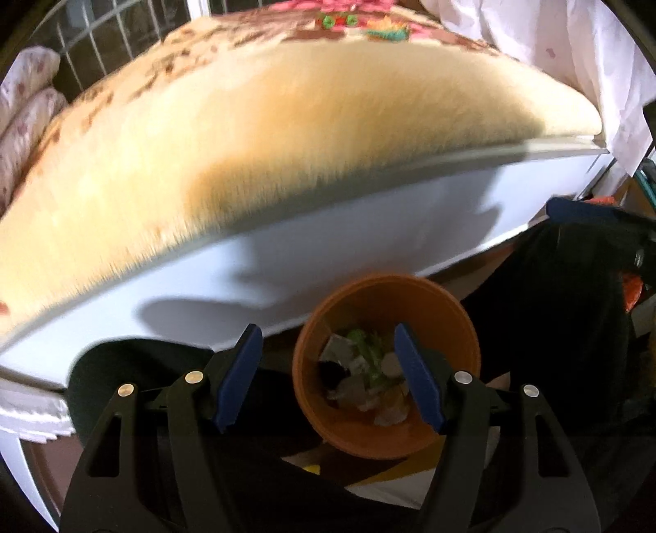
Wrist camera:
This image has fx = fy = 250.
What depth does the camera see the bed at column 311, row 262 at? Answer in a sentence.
Seen from the camera, the bed at column 311, row 262 lies at a depth of 289 mm.
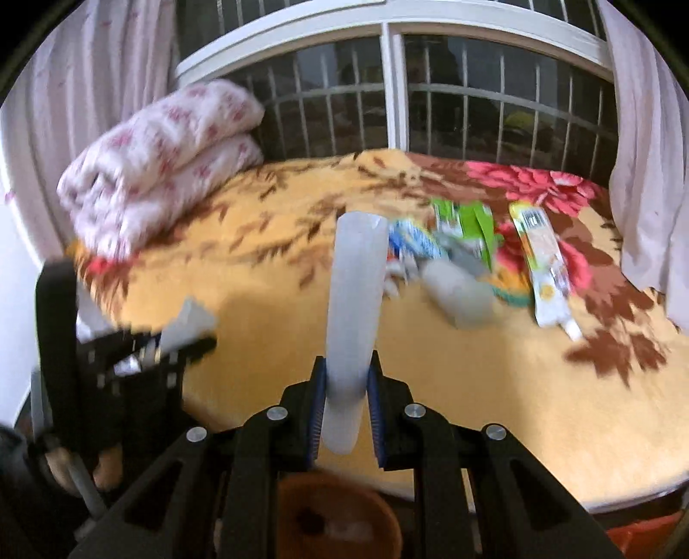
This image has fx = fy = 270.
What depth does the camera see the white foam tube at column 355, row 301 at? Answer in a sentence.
Seen from the camera, the white foam tube at column 355, row 301 lies at a depth of 98 mm.
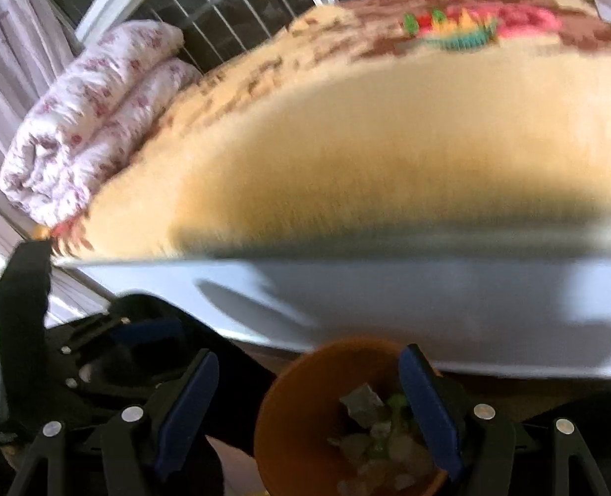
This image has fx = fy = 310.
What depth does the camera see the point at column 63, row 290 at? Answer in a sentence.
Seen from the camera, the point at column 63, row 290 lies at a depth of 735 mm.
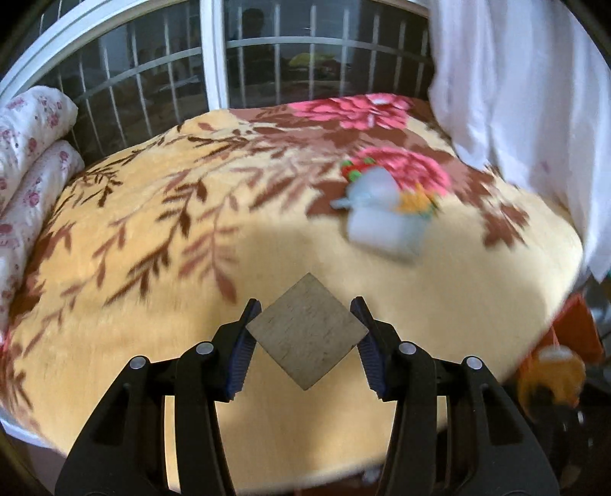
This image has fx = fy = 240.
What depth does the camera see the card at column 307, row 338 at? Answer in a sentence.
Seen from the camera, the card at column 307, row 338 lies at a depth of 81 mm.
